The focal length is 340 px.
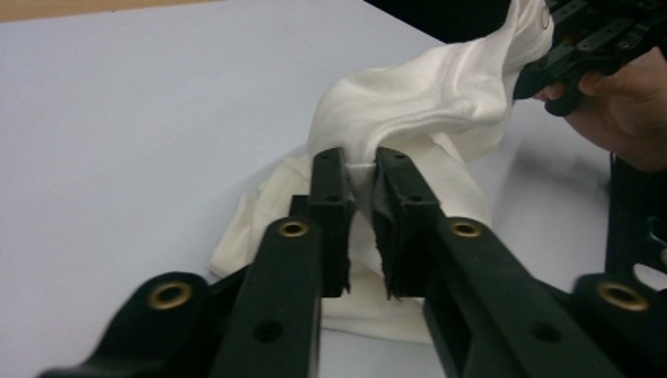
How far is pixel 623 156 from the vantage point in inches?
12.52

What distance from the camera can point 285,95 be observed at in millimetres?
324

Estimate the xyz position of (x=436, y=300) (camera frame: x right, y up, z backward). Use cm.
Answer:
(2.3, -2.4, -7.5)

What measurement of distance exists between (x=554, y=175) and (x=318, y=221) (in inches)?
14.01

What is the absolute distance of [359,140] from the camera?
0.116 meters

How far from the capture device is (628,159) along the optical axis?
1.050 feet

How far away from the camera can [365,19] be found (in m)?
0.529

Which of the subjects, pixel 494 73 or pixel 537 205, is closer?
pixel 494 73

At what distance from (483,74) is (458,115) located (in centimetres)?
3.0

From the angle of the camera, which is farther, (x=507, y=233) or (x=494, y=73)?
(x=507, y=233)

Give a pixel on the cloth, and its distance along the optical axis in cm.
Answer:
(425, 101), 13.1 cm

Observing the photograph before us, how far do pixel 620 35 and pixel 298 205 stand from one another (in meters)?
0.256

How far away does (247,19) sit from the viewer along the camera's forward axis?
41.9cm

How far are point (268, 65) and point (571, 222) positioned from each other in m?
0.326

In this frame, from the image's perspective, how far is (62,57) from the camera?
0.910ft

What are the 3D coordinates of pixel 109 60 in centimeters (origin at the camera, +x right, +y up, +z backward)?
(-19.2, 11.0, -29.0)

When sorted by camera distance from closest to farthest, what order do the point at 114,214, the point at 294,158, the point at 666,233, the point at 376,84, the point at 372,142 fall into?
the point at 372,142 → the point at 376,84 → the point at 114,214 → the point at 294,158 → the point at 666,233

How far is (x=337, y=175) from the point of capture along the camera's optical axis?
0.313 ft
